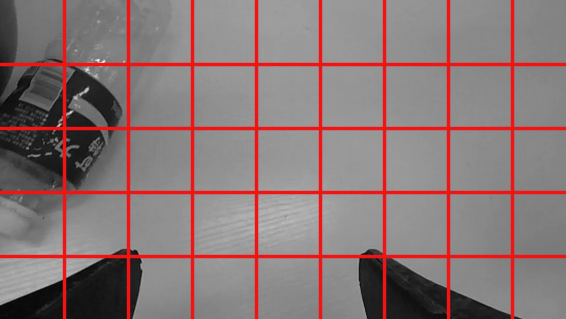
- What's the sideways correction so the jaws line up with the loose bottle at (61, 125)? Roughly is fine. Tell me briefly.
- Looks like 12 centimetres left.
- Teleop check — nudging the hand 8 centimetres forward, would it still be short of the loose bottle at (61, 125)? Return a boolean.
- true
